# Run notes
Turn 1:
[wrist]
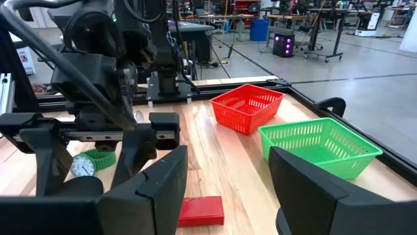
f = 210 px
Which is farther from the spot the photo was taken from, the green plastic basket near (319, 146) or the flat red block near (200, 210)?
That's the green plastic basket.

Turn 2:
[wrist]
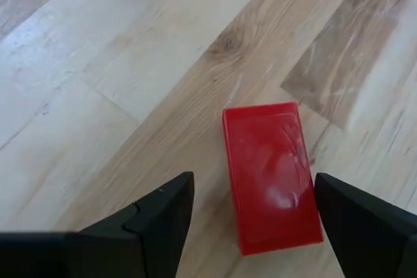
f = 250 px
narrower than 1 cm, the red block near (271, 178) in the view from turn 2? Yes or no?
no

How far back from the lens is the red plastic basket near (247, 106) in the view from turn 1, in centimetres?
Looks like 57.4 cm.

